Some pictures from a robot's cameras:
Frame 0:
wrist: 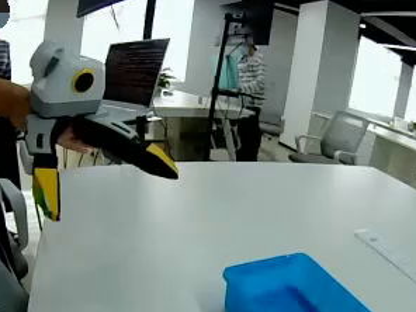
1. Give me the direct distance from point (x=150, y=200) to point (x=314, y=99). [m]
3.921
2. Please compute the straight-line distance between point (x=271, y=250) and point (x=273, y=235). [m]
0.055
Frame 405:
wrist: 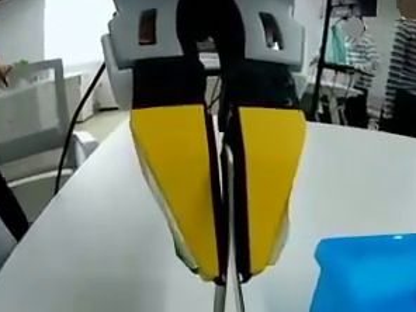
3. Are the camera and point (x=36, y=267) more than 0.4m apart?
no
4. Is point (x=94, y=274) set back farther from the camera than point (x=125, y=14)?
yes
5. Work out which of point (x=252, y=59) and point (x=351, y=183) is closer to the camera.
point (x=252, y=59)
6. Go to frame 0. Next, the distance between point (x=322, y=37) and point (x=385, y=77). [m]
2.177
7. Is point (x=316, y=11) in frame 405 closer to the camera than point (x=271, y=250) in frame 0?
no
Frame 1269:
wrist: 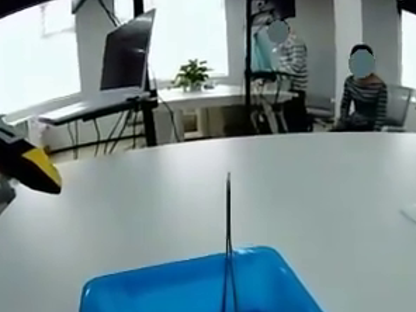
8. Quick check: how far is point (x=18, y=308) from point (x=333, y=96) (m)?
4.768
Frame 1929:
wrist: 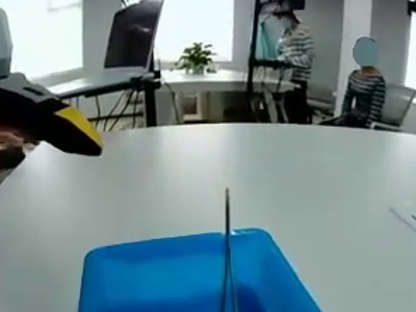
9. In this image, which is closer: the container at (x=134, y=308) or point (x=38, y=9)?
container at (x=134, y=308)
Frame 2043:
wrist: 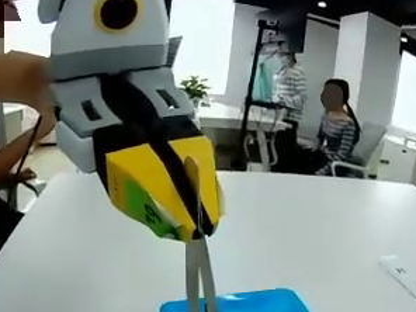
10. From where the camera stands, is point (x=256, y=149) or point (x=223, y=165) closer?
point (x=256, y=149)
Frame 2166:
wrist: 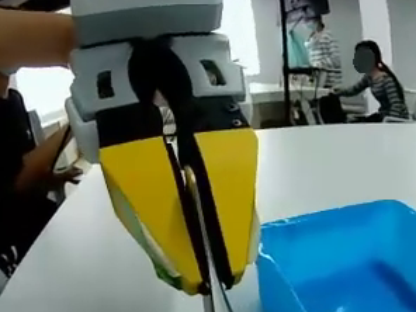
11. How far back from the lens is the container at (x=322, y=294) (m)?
0.170
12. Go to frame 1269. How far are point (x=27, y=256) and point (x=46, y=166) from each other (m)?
0.146
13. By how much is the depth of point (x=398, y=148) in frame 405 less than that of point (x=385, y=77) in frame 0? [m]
4.438
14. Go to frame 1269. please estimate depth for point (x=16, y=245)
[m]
0.308
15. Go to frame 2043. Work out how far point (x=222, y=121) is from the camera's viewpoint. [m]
2.226
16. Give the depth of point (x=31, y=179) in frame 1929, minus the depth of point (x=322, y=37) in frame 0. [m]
-3.394
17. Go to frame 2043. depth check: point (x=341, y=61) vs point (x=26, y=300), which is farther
point (x=341, y=61)
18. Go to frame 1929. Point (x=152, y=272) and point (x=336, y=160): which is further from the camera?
point (x=336, y=160)
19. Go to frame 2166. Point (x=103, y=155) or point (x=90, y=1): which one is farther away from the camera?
point (x=90, y=1)
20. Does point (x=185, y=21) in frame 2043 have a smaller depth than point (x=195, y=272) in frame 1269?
no
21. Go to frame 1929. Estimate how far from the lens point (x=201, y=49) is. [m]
3.075
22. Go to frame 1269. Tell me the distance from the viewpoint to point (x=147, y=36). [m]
0.755
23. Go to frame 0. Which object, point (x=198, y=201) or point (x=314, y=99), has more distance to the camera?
point (x=314, y=99)
